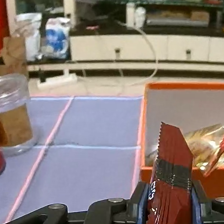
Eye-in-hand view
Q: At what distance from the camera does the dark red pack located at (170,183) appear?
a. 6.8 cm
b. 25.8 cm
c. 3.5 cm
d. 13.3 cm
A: d
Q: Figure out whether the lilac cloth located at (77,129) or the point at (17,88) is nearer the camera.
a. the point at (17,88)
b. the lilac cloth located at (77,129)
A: a
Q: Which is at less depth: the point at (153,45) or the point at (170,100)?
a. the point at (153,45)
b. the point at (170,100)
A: b
